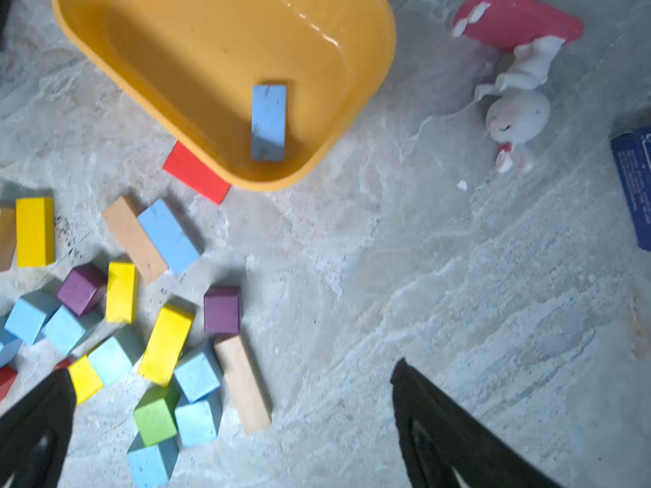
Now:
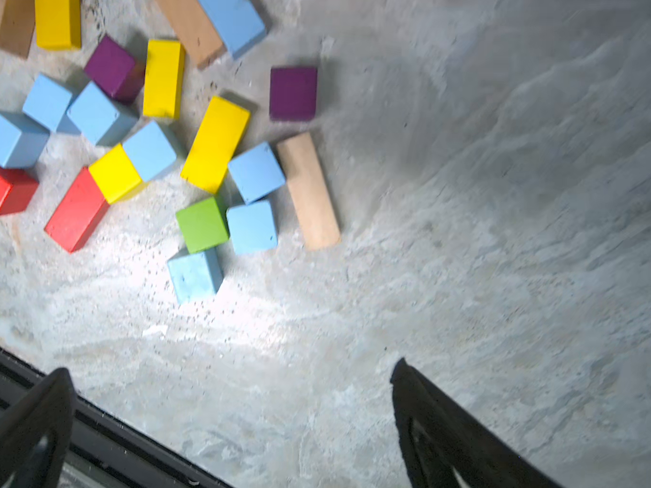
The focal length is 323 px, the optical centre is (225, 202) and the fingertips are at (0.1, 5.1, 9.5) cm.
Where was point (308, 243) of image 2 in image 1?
[245, 424]
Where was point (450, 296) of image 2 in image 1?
[364, 461]
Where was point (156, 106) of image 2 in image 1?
[116, 314]
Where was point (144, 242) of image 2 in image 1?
[109, 423]
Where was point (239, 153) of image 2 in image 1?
[184, 356]
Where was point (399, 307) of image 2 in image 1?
[325, 472]
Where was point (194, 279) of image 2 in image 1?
[150, 469]
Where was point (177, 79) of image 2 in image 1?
[132, 293]
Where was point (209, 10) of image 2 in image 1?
[156, 242]
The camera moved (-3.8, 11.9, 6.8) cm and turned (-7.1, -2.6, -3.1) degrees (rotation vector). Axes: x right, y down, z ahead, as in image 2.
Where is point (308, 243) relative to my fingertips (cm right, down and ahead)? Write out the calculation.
Same point in image 1: (245, 424)
Lens distortion: small, but non-square pixels can throw off triangulation
Depth by eye ≈ 22.9 cm
Right of the camera ≈ 5.9 cm
Down from the camera ≈ 2.7 cm
Offset = (right, down, depth) − fingertips = (5.9, 2.7, 22.9) − (0.1, 5.1, 9.5) = (5.8, -2.4, 13.4) cm
Between the fingers? no
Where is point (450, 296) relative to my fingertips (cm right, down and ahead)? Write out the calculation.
Same point in image 1: (364, 461)
Lens distortion: small, but non-square pixels can throw off triangulation
Depth by eye ≈ 23.2 cm
Right of the camera ≈ 16.1 cm
Down from the camera ≈ 6.3 cm
Offset = (right, down, depth) − fingertips = (16.1, 6.3, 23.2) − (0.1, 5.1, 9.5) = (16.0, 1.2, 13.7) cm
Between the fingers? no
